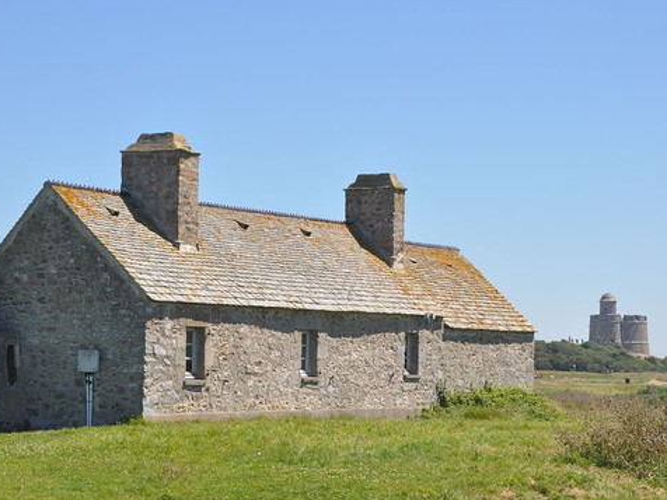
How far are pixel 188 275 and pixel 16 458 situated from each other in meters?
7.93

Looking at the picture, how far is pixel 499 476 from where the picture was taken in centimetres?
1782

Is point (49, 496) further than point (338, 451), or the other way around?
point (338, 451)

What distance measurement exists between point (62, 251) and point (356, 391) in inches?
341

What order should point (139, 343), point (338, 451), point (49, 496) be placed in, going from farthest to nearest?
1. point (139, 343)
2. point (338, 451)
3. point (49, 496)

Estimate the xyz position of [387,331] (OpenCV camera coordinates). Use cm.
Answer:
(146, 220, 3142)

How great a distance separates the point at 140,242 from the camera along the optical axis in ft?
87.6

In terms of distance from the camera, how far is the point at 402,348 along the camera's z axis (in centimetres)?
3199

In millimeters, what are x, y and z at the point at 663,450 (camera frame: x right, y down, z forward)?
(5350, 3250, 18869)

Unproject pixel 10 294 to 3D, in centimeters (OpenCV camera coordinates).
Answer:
(-764, 106, 2726)

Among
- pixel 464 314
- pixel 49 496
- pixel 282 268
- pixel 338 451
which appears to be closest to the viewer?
pixel 49 496

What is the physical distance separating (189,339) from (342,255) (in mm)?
8295

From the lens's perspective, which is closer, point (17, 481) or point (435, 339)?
point (17, 481)

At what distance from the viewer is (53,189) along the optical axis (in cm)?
2680

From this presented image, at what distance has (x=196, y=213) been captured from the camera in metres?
28.3

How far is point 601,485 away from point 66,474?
321 inches

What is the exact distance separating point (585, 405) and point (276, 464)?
704 inches

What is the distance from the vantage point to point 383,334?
3127 centimetres

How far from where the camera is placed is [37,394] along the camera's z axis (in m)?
26.4

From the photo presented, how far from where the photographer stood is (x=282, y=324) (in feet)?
92.0

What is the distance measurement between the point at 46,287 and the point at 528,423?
11795 millimetres

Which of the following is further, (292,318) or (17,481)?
(292,318)

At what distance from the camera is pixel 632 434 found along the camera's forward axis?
19.3 m
